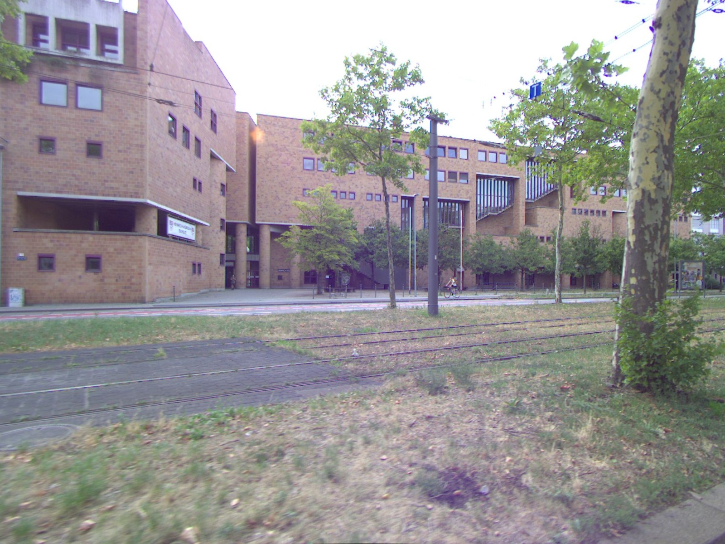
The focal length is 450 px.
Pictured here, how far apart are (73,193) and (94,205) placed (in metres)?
4.45

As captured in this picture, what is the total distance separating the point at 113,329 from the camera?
10736 millimetres

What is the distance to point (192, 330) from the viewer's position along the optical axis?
37.1ft

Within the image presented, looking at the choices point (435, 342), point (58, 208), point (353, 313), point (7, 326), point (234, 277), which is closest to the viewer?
point (435, 342)

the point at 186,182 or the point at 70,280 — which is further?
the point at 186,182

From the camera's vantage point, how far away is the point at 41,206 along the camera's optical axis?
2818 centimetres

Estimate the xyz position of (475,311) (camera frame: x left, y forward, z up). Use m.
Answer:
(-4.34, 17.05, -1.44)

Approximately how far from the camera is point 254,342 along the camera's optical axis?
372 inches

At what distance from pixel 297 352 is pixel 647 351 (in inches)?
220

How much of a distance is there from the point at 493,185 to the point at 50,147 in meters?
57.8

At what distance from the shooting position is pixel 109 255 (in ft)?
89.8

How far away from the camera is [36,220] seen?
1100 inches

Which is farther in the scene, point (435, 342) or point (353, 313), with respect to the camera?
point (353, 313)

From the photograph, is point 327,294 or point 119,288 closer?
point 119,288

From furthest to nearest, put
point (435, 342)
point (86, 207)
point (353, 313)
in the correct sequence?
point (86, 207), point (353, 313), point (435, 342)

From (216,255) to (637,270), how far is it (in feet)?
138

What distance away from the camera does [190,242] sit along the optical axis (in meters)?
36.1

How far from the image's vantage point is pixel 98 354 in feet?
26.8

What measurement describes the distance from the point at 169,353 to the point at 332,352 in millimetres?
2983

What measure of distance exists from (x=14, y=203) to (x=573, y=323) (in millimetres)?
29721

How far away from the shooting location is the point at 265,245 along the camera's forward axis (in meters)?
54.9

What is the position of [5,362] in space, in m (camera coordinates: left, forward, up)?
(5.93, 7.49, -1.45)

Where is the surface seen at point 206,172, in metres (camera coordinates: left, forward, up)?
(13.82, 39.80, 8.46)
